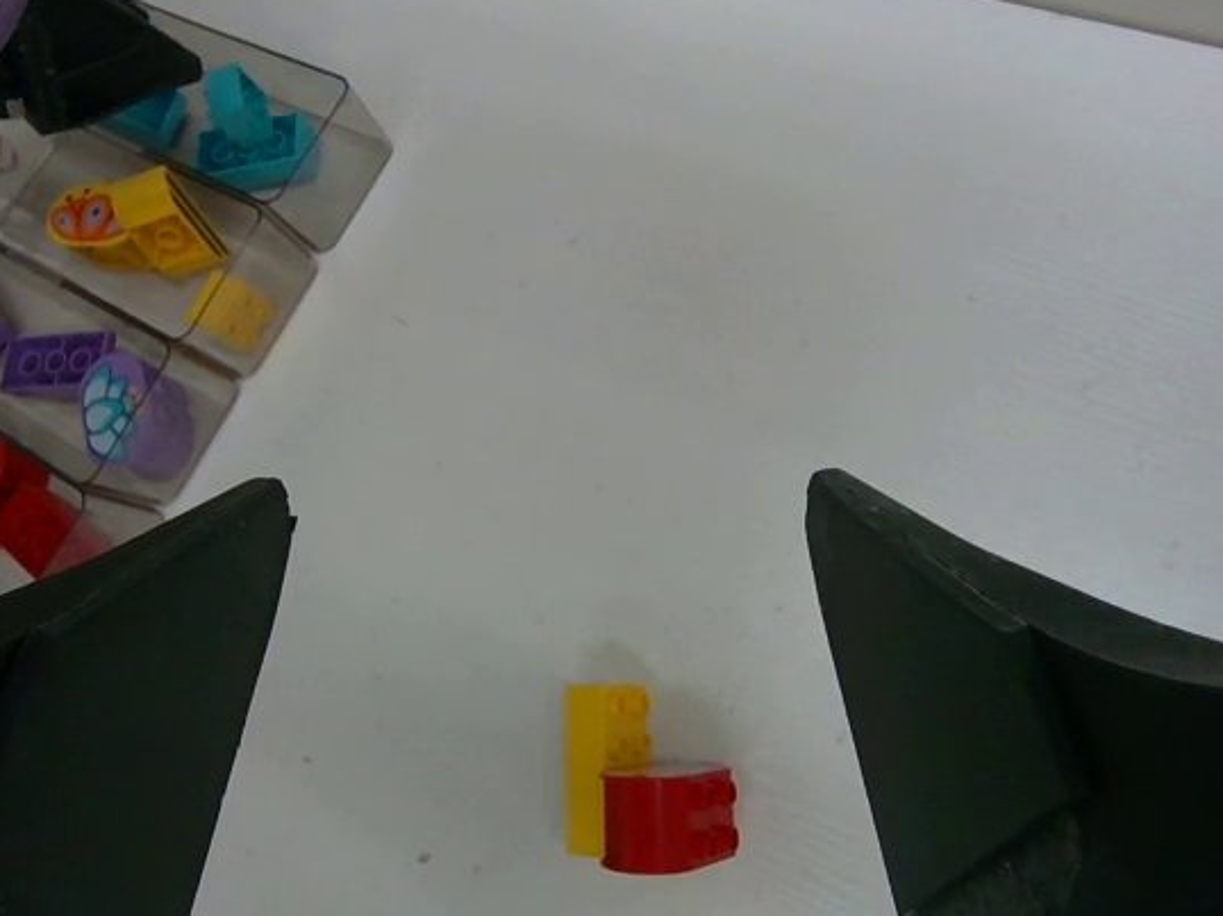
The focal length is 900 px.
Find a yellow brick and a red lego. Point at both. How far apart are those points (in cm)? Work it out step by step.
Yellow brick: at (605, 712), depth ≈ 35.7 cm
Red lego: at (667, 812), depth ≈ 32.1 cm
Difference across the image ≈ 3.1 cm
Depth difference = 35.7 - 32.1 = 3.6 cm
Total distance = √(difference across the image² + depth difference²) = √(3.1² + 3.6²) = 4.8 cm
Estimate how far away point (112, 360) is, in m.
0.458
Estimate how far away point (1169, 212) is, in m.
0.401
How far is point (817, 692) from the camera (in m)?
0.372
